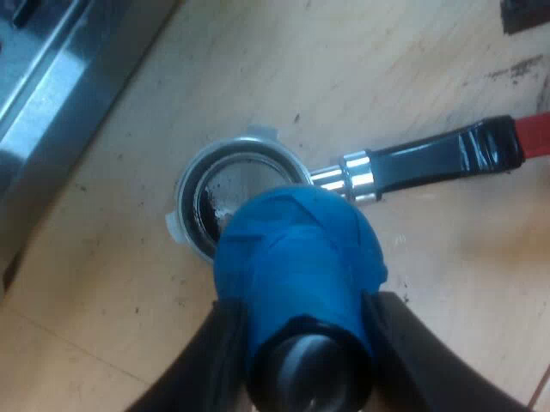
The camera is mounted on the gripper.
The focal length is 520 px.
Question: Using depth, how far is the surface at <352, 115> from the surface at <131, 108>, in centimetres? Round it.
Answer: Estimated: 11 cm.

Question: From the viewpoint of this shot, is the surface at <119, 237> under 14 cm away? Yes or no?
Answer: no

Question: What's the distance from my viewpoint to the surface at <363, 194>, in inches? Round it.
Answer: Its depth is about 10 in.

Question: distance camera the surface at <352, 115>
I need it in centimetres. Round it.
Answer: Estimated at 26 cm.

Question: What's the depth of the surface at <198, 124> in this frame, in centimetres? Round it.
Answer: The depth is 26 cm.

